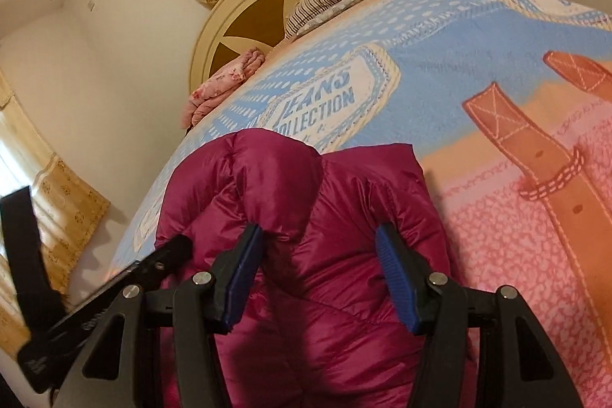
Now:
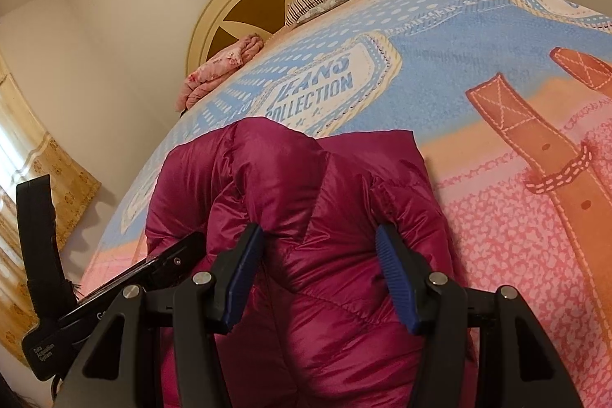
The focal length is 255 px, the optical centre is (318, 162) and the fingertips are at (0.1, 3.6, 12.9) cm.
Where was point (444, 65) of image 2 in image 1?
[441, 76]
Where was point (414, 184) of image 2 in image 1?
[412, 191]
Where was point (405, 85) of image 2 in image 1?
[404, 98]
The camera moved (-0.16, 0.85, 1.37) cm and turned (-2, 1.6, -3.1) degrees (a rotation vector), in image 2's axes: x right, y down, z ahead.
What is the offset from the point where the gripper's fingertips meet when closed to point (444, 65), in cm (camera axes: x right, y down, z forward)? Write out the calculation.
Same point in image 1: (441, 76)
Lens distortion: too large to triangulate
Estimated depth: about 26.2 cm
Right of the camera: about 15.1 cm
Down from the camera: about -11.6 cm
Offset = (right, down, depth) - fingertips = (15.1, -11.6, 26.2) - (0.1, 3.6, 12.9) = (15.0, -15.2, 13.3) cm
Would the fingertips close on that exact spot? no
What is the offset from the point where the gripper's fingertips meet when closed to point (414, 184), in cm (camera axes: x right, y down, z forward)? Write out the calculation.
Same point in image 1: (412, 191)
Lens distortion: small
Without the rotation = (412, 191) rotated by (2, -1.6, 3.1) degrees = (402, 187)
Parallax in x = 402 - 414 = -12 px
Pixels from centre = 402 - 318 = 84 px
Depth = (focal length * move right - pixels from centre * move ahead) / parallax = (255 * (-0.16) - 84 * 1.37) / (-12) = (-40.8 - 115.08) / (-12) = -155.88 / (-12) = 13.0 cm
Right of the camera: about 5.2 cm
Down from the camera: about 1.2 cm
Offset = (right, down, depth) - fingertips = (5.2, 1.2, 13.0) - (0.1, 3.6, 12.9) = (5.1, -2.4, 0.1) cm
Would the fingertips close on that exact spot? no
